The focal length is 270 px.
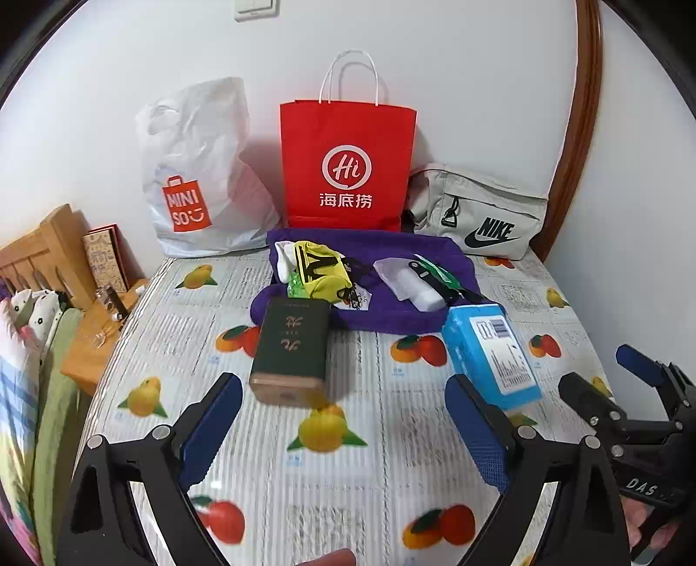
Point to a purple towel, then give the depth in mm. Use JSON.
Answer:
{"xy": [392, 314], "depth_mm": 358}

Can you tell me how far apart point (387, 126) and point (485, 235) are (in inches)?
11.71

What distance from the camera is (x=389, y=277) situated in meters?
0.420

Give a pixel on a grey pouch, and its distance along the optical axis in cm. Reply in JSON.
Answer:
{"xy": [479, 213], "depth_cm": 47.0}

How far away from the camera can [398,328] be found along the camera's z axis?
1.212ft

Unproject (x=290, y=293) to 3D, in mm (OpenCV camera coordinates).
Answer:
(-76, -13, 380)

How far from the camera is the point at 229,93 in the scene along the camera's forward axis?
0.277 m

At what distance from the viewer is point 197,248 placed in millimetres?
450

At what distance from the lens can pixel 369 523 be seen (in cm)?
20.4

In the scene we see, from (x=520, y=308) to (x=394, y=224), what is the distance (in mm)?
300

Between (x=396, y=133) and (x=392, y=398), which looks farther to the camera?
(x=396, y=133)

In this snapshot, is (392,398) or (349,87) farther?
(349,87)

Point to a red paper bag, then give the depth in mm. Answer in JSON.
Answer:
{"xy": [348, 166], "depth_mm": 422}

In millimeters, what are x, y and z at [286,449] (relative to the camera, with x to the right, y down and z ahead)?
(-63, 162, 258)

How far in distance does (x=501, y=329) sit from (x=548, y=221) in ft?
1.855

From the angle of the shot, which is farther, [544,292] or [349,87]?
[544,292]

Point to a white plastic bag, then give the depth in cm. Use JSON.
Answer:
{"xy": [196, 174], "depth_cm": 33.2}

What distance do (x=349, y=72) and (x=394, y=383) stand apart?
1.856 ft

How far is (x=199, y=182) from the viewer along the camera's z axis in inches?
13.43

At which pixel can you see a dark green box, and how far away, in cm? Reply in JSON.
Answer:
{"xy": [294, 348], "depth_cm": 28.0}

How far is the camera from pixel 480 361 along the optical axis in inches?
11.19

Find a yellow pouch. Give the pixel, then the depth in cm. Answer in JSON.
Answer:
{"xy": [322, 274], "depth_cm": 37.2}

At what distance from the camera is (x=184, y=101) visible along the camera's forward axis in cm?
24.7
